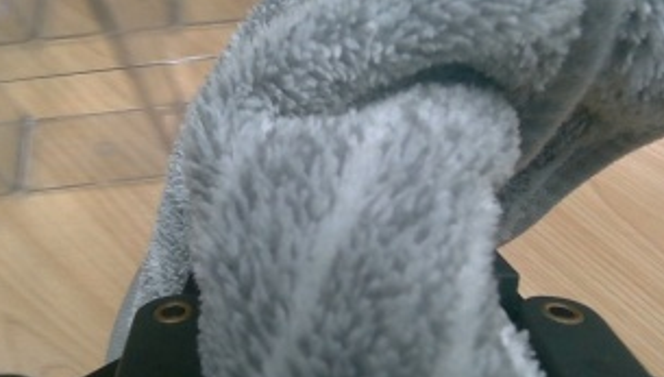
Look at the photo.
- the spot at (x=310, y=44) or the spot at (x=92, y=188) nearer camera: The spot at (x=310, y=44)
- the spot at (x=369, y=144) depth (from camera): 6 cm
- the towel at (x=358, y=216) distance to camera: 6 cm
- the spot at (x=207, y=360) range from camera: 6 cm
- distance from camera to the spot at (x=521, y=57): 6 cm
